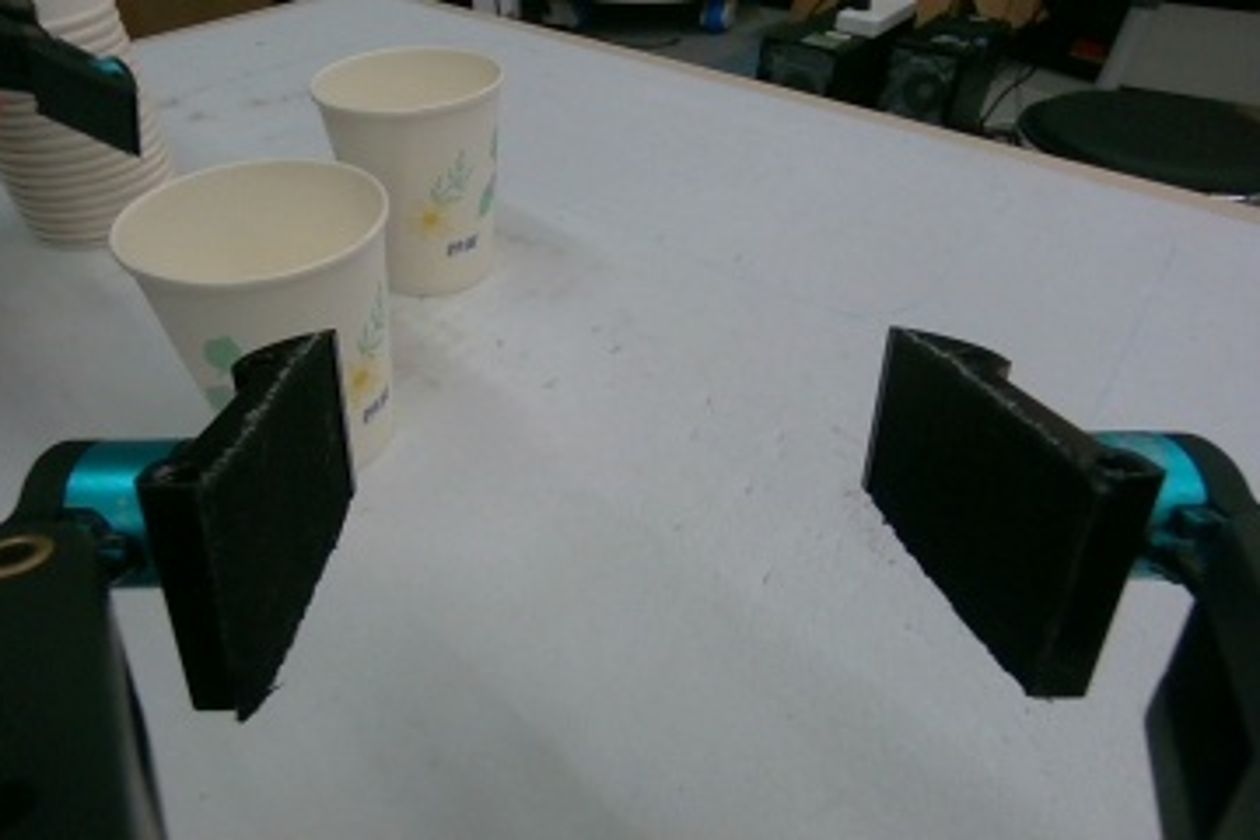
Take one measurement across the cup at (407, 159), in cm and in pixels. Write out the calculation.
Real size ≈ 9.8 cm
Edges: (407, 50), (407, 292)
Apparent size = 292 - 50 = 242 px
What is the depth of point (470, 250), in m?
0.310
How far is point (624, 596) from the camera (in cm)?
20.7
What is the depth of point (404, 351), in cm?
29.0
